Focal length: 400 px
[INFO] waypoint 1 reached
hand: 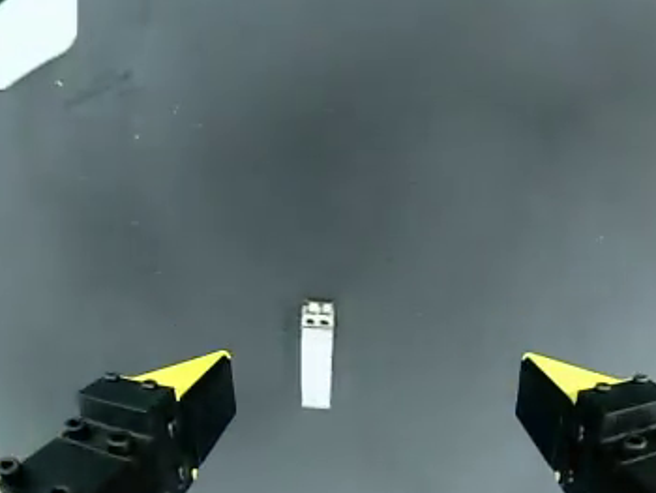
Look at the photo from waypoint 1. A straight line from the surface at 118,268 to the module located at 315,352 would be four inches long.
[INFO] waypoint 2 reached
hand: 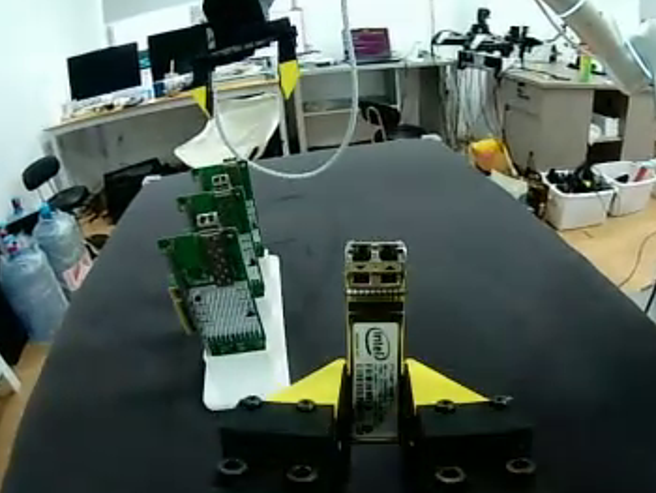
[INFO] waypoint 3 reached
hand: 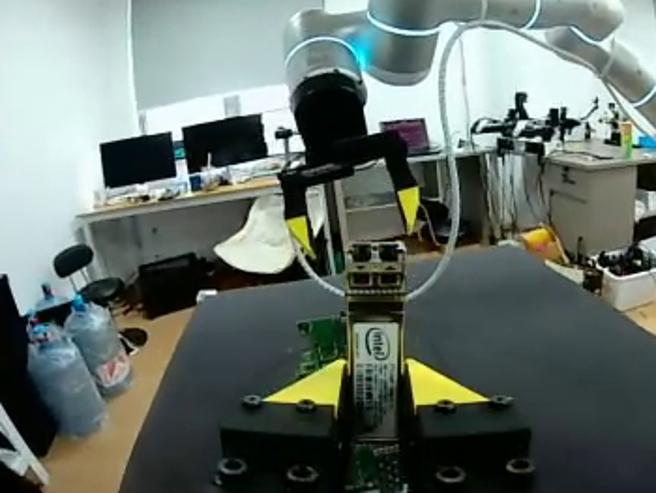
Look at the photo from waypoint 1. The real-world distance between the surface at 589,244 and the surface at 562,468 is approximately five inches.
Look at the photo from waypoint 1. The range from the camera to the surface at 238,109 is seven inches.
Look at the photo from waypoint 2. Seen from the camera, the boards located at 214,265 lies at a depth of eleven inches.
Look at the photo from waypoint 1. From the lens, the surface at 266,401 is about eight inches away.
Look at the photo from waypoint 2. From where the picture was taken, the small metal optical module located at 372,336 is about four inches away.
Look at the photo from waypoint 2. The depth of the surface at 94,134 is one hundred fourteen inches.
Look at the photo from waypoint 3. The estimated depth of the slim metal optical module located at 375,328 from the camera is four inches.
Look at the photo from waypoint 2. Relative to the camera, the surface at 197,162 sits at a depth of eighty-three inches.
